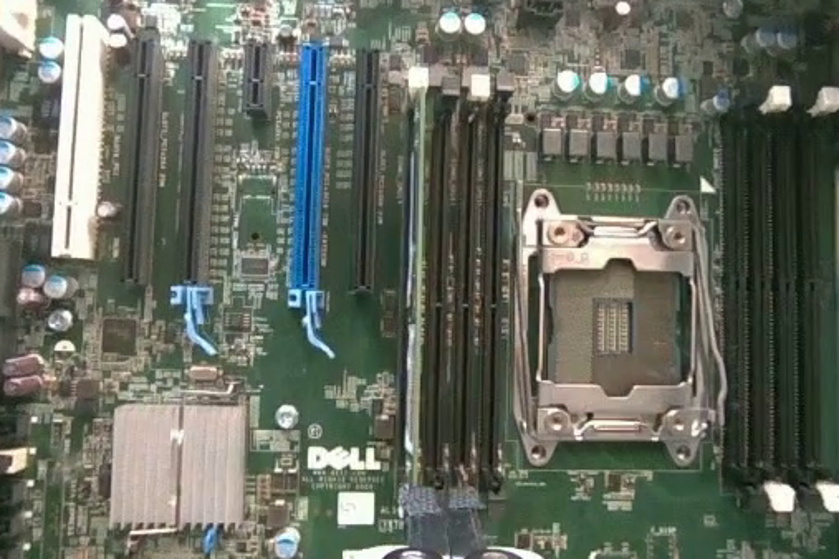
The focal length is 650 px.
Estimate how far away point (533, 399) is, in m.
0.242
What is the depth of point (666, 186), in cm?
25.4
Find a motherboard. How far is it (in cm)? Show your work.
Pixel: (402, 248)
Edge pixels: (19, 297), (792, 282)
Apparent size = √((792 − 19)² + (297 − 282)²) = 773 px
True size ≈ 28.4 cm
Distance = focal length × true size ÷ apparent size = 650 × 28.4 ÷ 773 = 23.9 cm
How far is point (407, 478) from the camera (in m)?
0.233
